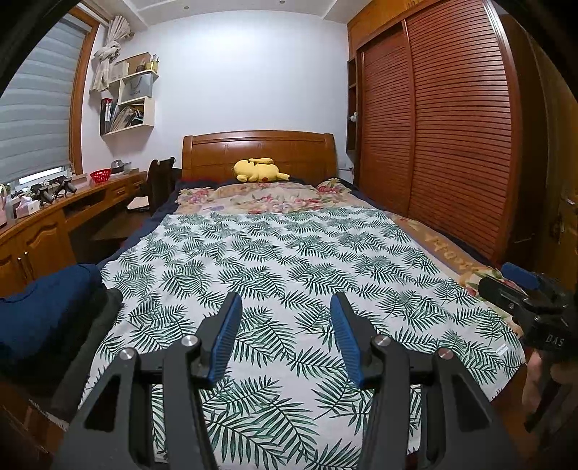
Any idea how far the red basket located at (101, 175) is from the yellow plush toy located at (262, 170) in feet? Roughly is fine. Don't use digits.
Five feet
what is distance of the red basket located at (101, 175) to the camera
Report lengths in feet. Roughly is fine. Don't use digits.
Four feet
